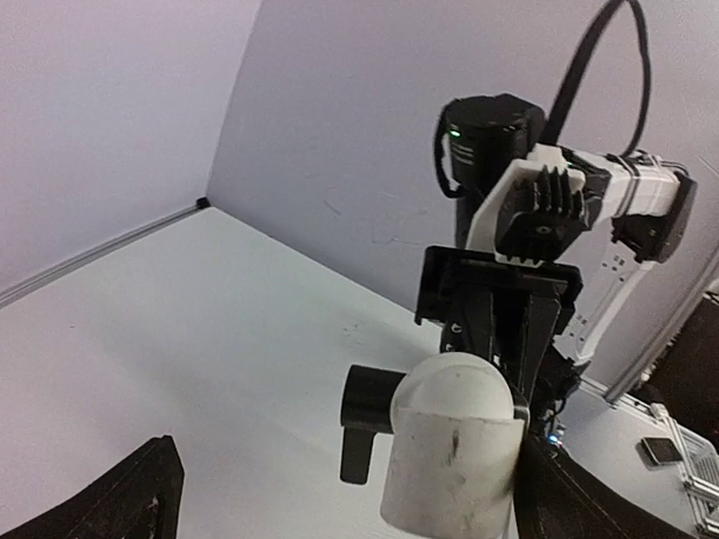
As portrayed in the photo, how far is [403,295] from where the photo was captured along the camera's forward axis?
82.2cm

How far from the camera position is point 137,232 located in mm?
687

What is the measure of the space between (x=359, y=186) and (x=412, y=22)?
1.084 feet

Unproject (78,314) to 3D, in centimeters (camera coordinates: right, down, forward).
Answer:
(-39.0, 6.5, 46.0)

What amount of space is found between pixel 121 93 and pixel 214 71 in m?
0.230

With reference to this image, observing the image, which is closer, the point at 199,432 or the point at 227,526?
the point at 227,526

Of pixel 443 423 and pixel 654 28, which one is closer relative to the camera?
pixel 443 423

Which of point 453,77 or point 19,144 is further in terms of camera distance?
point 453,77

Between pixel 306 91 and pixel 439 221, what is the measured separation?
1.192 feet

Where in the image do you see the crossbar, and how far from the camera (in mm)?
(367,410), 167 mm

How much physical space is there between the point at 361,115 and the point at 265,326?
420 millimetres

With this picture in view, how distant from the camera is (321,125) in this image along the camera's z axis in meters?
0.745

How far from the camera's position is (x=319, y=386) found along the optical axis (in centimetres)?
54.5

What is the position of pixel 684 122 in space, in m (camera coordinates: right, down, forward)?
(0.590, -0.259, 0.526)

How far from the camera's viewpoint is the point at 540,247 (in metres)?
0.186

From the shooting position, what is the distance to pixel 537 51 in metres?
0.574

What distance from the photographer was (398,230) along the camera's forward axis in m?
0.779

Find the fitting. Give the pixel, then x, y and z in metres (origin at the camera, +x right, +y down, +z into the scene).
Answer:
(450,457), at (0.021, 0.044, 0.086)

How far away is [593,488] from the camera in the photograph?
2.56 inches
